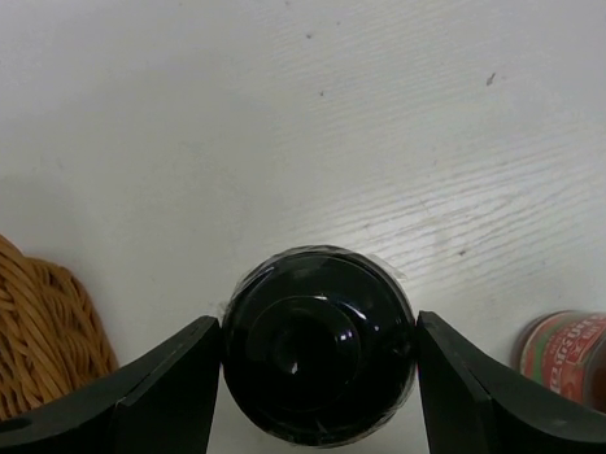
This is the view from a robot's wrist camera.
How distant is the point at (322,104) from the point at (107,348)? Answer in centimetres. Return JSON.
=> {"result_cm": 16.4}
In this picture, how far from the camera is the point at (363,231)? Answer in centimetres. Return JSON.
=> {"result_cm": 25.6}
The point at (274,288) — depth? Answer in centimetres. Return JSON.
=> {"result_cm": 13.5}
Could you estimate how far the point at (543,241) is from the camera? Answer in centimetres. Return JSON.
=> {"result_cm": 24.6}
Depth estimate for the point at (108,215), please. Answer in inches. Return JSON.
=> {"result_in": 10.7}
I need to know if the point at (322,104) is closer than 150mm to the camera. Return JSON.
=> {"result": false}
